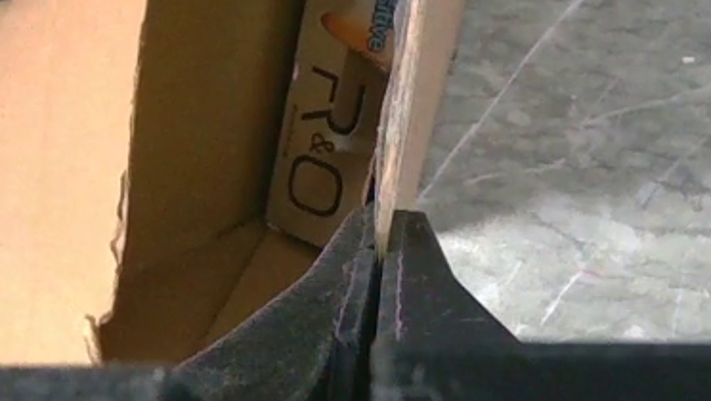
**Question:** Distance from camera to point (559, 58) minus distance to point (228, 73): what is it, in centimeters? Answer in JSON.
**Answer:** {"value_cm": 8.9}

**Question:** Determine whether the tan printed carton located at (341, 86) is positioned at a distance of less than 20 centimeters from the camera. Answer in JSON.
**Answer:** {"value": false}

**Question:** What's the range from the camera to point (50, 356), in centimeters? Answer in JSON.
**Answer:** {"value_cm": 24.1}

